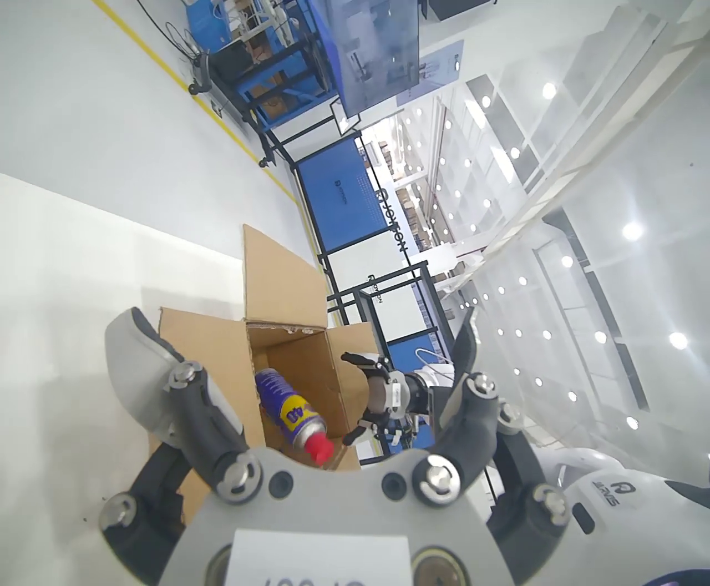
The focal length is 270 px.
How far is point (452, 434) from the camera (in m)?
0.068
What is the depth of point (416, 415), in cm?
45.3
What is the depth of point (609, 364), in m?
3.902
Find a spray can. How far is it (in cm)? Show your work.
Position in the image: (302, 426)
Edge pixels: (280, 427), (308, 402)
Apparent span = sqrt((308 - 280)^2 + (427 - 402)^2) = 38 px
True span: about 5.4 cm
Depth = focal length * true span / apparent span = 270 * 5.4 / 38 = 38.4 cm
